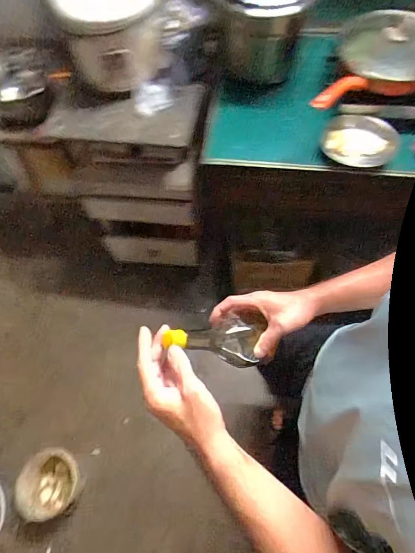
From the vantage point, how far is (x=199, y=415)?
14.82 inches

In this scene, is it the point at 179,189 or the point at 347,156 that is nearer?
the point at 347,156

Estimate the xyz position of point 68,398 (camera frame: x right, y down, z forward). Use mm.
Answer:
(-612, 537, 1502)

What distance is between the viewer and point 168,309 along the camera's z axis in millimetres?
1755

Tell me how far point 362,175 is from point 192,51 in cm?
65.3

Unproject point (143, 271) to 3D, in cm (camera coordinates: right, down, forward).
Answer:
(-31.0, -2.6, 166.4)

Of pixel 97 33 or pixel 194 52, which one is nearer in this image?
pixel 97 33

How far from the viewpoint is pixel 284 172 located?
96.3 cm

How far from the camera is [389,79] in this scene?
894 millimetres

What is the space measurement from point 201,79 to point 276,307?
3.180 ft

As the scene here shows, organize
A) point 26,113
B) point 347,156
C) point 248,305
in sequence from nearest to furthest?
point 248,305 < point 347,156 < point 26,113

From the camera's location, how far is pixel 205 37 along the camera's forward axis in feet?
3.576

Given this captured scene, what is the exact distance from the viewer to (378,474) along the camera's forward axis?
0.867 ft

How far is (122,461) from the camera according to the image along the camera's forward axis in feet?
4.698

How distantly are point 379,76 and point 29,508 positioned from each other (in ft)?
5.771

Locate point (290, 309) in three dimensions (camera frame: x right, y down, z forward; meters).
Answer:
(0.121, 0.048, 0.499)

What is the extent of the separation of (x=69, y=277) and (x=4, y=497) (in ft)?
3.050

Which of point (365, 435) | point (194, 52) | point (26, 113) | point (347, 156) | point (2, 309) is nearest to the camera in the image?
point (365, 435)

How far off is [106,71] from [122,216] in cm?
49.2

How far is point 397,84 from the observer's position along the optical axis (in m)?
0.898

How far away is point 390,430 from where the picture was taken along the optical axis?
0.263 meters

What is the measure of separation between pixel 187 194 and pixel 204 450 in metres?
1.008

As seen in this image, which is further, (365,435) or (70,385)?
(70,385)
